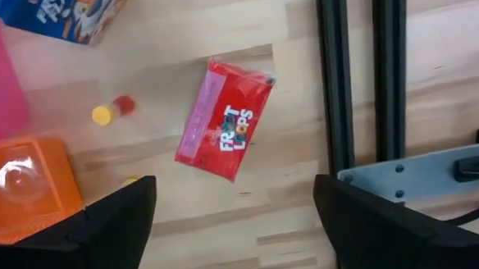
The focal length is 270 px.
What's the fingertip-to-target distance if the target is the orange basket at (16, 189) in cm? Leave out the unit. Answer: 31.0
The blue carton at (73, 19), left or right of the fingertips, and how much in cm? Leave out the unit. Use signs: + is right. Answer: -11.9
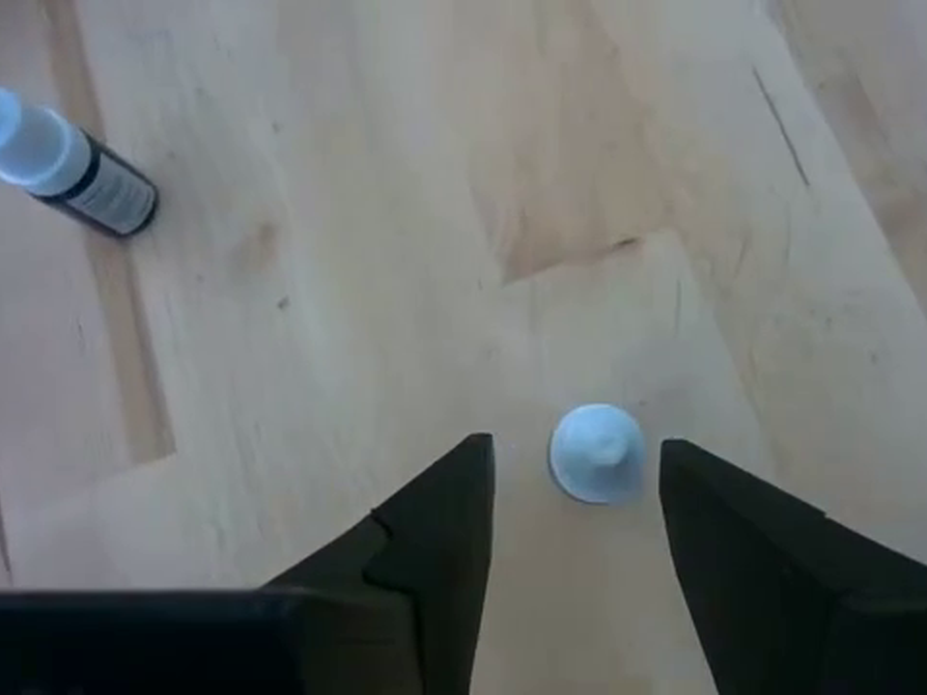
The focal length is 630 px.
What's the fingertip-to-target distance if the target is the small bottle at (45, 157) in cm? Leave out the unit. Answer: 12.5
